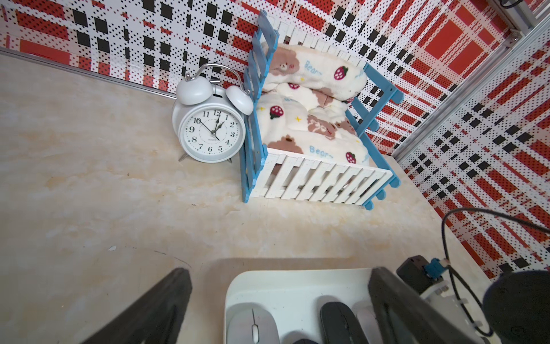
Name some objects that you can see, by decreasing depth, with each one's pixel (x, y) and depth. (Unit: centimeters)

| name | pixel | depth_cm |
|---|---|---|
| bear print pillow | [335, 77] | 45.4 |
| bear print blanket | [302, 106] | 44.8 |
| blue and white toy bed | [266, 172] | 30.7 |
| white alarm clock | [208, 119] | 29.7 |
| white plastic tray | [294, 299] | 25.9 |
| black computer mouse | [339, 325] | 24.3 |
| gray computer mouse | [254, 325] | 21.2 |

